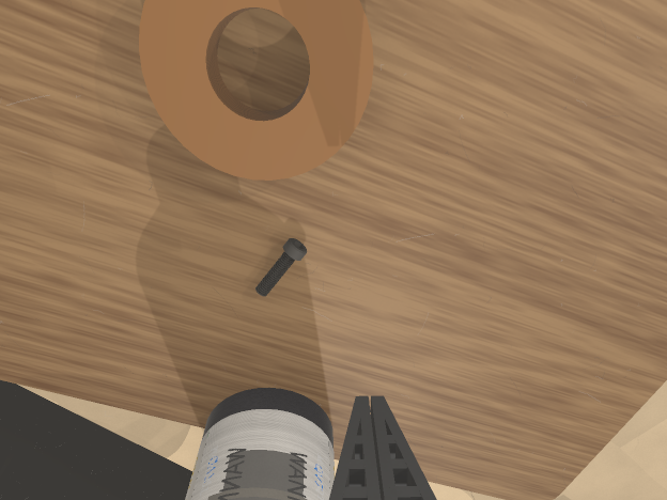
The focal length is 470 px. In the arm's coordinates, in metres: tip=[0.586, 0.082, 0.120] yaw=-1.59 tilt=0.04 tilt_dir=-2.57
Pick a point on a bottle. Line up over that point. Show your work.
Bottle: pixel (257, 488)
Spot straight below the gripper: (352, 276)
Gap right in the image ≈ -0.040 m
Gap up in the image ≈ -0.062 m
Image right, in the arm's axes = (cos(yaw), sin(yaw)) = (cos(-1.59), sin(-1.59)) = (-0.019, -1.000)
Image up, in the arm's axes = (-sin(yaw), cos(yaw)) = (1.000, -0.019)
Move = gap right · image right + gap up · image up = -0.040 · (-0.019, -1.000) + (-0.062) · (1.000, -0.019) = (-0.061, 0.041) m
Goal = tip + move = (0.586, 0.082) + (-0.061, 0.041) = (0.525, 0.123) m
Length of the move = √((-0.061)² + 0.041²) = 0.073 m
Already lined up (within 0.02 m)? 0.073 ≥ 0.02, so no
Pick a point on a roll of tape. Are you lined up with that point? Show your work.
Roll of tape: pixel (237, 125)
Spot straight below the gripper: (352, 276)
Gap right in the image ≈ -0.039 m
Gap up in the image ≈ 0.067 m
Image right, in the arm's axes = (cos(yaw), sin(yaw)) = (cos(-1.59), sin(-1.59)) = (-0.019, -1.000)
Image up, in the arm's axes = (-sin(yaw), cos(yaw)) = (1.000, -0.019)
Move = gap right · image right + gap up · image up = -0.039 · (-0.019, -1.000) + 0.067 · (1.000, -0.019) = (0.068, 0.038) m
Goal = tip + move = (0.586, 0.082) + (0.068, 0.038) = (0.654, 0.120) m
Length of the move = √(0.068² + 0.038²) = 0.078 m
Lined up (within 0.02 m)? 0.078 ≥ 0.02, so no
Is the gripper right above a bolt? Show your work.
Bolt: pixel (281, 265)
Spot straight below the gripper: (352, 276)
Gap right in the image ≈ -0.029 m
Gap up in the image ≈ 0.009 m
Image right, in the arm's axes = (cos(yaw), sin(yaw)) = (cos(-1.59), sin(-1.59)) = (-0.019, -1.000)
Image up, in the arm's axes = (-sin(yaw), cos(yaw)) = (1.000, -0.019)
Move = gap right · image right + gap up · image up = -0.029 · (-0.019, -1.000) + 0.009 · (1.000, -0.019) = (0.010, 0.029) m
Goal = tip + move = (0.586, 0.082) + (0.010, 0.029) = (0.596, 0.111) m
Length of the move = √(0.010² + 0.029²) = 0.031 m
Lined up (within 0.02 m)? 0.031 ≥ 0.02, so no
